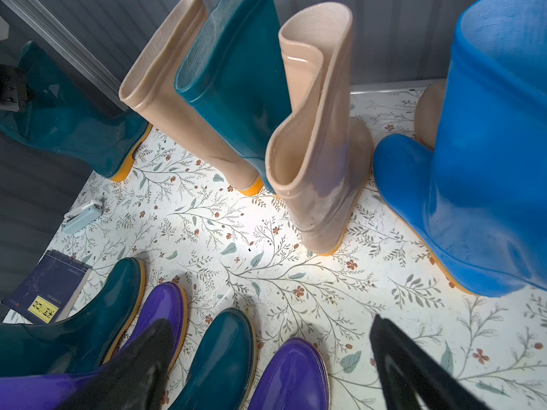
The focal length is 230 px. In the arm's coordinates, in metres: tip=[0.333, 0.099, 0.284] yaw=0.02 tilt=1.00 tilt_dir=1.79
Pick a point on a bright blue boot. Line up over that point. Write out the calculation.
Bright blue boot: pixel (508, 177)
Where the gripper would land: (335, 337)
Gap right in the picture ≈ 0.133 m
Gap up in the picture ≈ 0.079 m
Picture right, in the arm's axes = (cos(yaw), sin(yaw)) = (cos(0.02), sin(0.02)) = (1.000, 0.020)
Picture up, in the arm's axes = (-sin(yaw), cos(yaw)) = (-0.020, 1.000)
Move = gap right · picture right + gap up · picture up = 0.133 · (1.000, 0.020) + 0.079 · (-0.020, 1.000) = (0.131, 0.082) m
Goal = tip + move = (0.333, 0.099) + (0.131, 0.082) = (0.464, 0.181) m
Length of the move = √(0.131² + 0.082²) = 0.155 m
Already lined up (within 0.02 m)? 0.155 ≥ 0.02, so no
